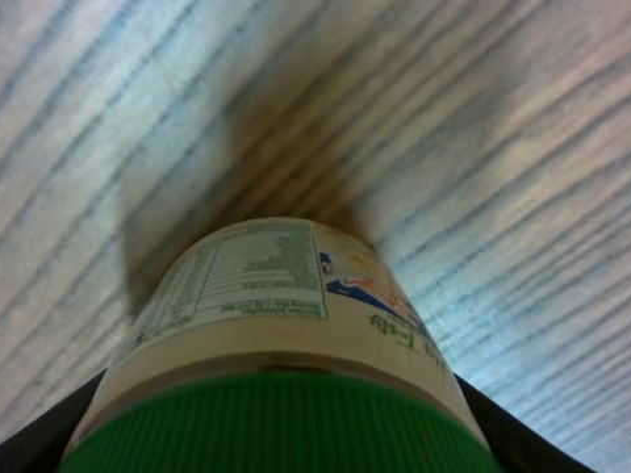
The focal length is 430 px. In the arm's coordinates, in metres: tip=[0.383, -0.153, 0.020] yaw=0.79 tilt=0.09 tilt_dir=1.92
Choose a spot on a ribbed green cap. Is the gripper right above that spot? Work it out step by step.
Ribbed green cap: at (267, 421)
Going straight down, the gripper lands at: (281, 329)
Offset right in the picture ~ -0.003 m
Offset up in the picture ~ 0.026 m, ignoring height (the point only appears below the landing spot because of the viewpoint)
Picture right, in the arm's axes = (cos(yaw), sin(yaw)) = (cos(0.79), sin(0.79)) = (0.704, 0.710)
Picture up, in the arm's axes = (-sin(yaw), cos(yaw)) = (-0.710, 0.704)
Move = offset right * picture right + offset up * picture up = -0.003 * (0.704, 0.710) + 0.026 * (-0.710, 0.704) = (-0.021, 0.016) m
Target = tip + move = (0.383, -0.153) + (-0.021, 0.016) = (0.362, -0.137) m
Length of the move = sqrt((-0.021)**2 + 0.016**2) = 0.026 m
Lined up (within 0.02 m)? 0.026 >= 0.02, so no
